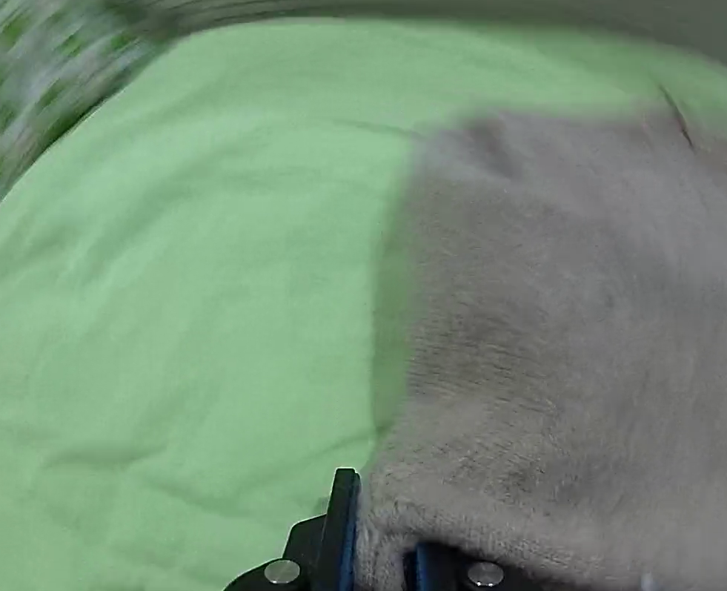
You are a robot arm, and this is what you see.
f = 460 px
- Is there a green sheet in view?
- yep
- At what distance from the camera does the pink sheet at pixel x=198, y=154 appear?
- I can't find the pink sheet in this picture.
